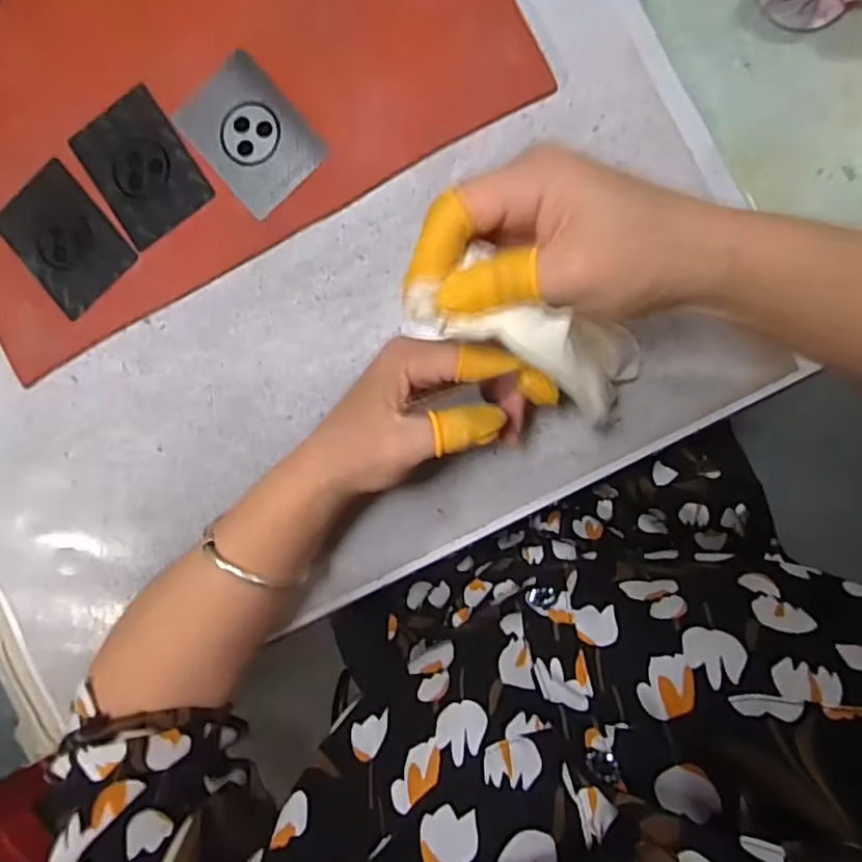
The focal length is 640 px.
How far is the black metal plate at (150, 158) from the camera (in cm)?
39.5
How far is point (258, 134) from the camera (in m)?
0.386
